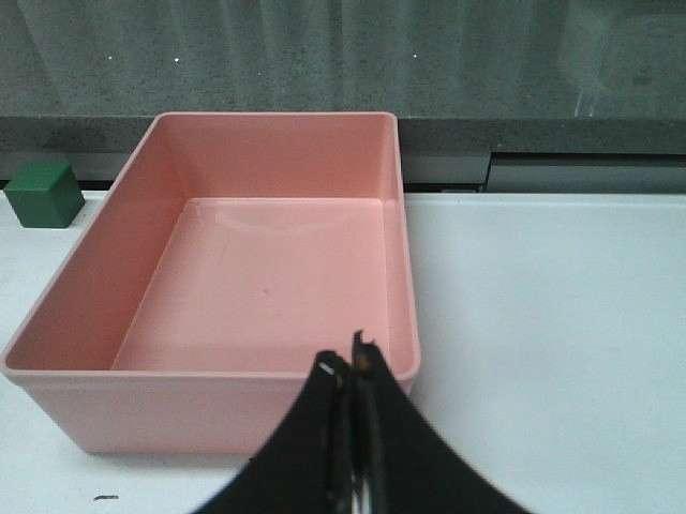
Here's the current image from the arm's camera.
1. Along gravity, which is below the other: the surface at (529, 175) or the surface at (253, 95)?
surface at (529, 175)
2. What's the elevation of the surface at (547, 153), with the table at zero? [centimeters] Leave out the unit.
3.9
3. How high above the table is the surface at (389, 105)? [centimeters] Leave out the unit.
9.2
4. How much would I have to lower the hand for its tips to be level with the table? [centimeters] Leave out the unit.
24.6
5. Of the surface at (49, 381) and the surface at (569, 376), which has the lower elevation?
surface at (569, 376)
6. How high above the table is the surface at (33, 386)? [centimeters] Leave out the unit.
9.1
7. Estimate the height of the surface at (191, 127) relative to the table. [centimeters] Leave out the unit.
9.0
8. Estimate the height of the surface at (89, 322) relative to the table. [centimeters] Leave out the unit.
5.4
